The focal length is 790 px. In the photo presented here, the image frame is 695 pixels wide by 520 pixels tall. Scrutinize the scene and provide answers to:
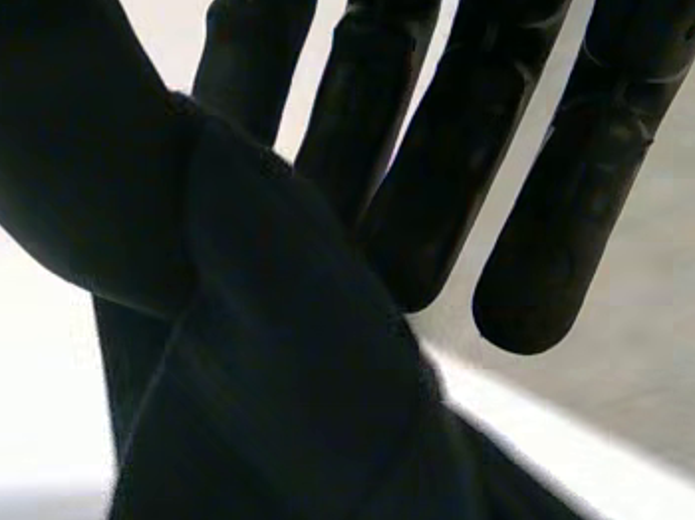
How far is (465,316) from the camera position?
0.86 meters

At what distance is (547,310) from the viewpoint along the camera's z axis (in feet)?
0.40

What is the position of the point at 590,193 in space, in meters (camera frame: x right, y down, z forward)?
(0.036, -0.010, 0.121)

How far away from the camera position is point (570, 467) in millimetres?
618

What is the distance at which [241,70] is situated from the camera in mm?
140

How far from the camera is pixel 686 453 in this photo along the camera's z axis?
669mm

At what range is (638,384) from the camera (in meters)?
0.70

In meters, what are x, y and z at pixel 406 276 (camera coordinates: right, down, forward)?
(0.009, 0.003, 0.131)

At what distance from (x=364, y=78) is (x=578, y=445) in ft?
1.98

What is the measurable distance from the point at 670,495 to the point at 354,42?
583 millimetres

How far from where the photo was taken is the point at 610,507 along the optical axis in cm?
56.1

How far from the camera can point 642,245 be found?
716 millimetres

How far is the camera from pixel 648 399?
69.8 cm

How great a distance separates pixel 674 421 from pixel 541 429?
0.360 ft

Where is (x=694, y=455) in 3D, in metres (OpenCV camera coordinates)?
(0.289, 0.165, 0.665)
